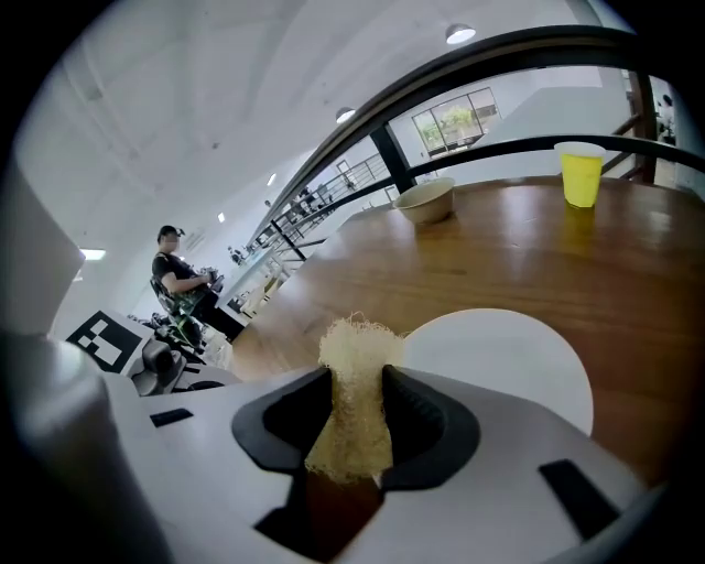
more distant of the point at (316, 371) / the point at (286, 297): the point at (286, 297)
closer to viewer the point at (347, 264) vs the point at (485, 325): the point at (485, 325)
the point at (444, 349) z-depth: 11.9 cm
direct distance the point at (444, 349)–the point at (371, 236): 29.6 cm
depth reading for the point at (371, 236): 36.6 cm
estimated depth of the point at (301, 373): 8.6 cm
